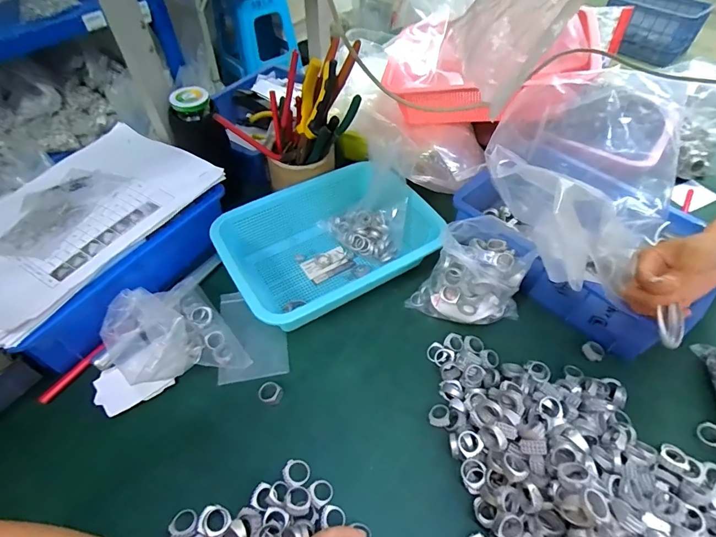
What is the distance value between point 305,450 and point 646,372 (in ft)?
1.32

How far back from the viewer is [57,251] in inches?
17.72

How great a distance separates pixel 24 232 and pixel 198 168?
222mm

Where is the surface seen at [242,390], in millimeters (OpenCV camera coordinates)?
(-130, 138, 452)

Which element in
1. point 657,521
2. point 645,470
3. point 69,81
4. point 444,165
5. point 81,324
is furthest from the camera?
point 69,81

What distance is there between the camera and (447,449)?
40.7 cm

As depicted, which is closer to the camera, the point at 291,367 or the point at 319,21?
the point at 291,367

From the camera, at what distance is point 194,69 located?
171.3cm

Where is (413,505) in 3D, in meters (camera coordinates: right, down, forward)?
(0.052, 0.224, 0.378)

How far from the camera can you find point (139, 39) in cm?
46.7

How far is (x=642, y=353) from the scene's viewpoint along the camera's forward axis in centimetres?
48.1

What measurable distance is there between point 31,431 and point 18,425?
0.02 metres

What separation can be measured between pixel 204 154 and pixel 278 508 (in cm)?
47.4

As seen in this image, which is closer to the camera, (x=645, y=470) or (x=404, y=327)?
(x=645, y=470)

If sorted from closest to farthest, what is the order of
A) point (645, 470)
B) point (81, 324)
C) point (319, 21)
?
point (645, 470) → point (81, 324) → point (319, 21)

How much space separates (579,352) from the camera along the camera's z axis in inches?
19.19

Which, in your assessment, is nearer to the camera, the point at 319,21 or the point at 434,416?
the point at 434,416

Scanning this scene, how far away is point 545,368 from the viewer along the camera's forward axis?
46.0 centimetres

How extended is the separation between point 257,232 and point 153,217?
12.8cm

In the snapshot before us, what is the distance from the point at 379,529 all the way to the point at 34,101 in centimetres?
246.6

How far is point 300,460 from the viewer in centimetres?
40.2

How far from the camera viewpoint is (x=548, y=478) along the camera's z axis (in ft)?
1.18

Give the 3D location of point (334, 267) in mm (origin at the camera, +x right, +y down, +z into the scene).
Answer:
(-33, -2, 565)
